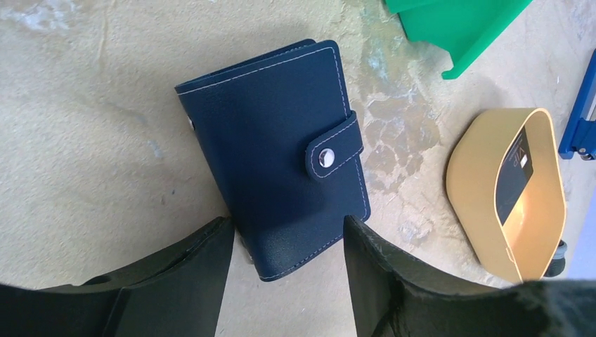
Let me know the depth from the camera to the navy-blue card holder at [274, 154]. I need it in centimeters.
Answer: ~13.5 cm
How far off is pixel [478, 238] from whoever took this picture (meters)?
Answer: ~0.268 m
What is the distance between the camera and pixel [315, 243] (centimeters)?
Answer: ~15.9 cm
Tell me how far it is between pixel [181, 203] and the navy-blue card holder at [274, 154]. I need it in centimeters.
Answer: ~4.9 cm
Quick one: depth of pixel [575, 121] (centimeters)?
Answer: ~38.3 cm
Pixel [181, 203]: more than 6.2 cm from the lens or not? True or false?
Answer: true
